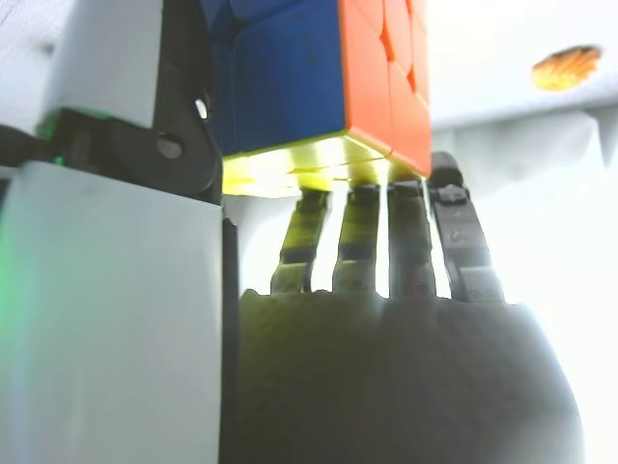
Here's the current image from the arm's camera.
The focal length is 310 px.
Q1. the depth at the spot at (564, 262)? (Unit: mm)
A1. roughly 268 millimeters

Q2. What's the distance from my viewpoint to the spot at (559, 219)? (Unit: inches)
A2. roughly 10.6 inches

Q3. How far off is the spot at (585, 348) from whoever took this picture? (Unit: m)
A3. roughly 0.264 meters

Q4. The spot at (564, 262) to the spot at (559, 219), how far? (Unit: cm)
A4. roughly 3.9 centimeters

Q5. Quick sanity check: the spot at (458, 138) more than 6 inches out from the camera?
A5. yep

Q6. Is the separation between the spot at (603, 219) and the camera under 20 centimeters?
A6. nope

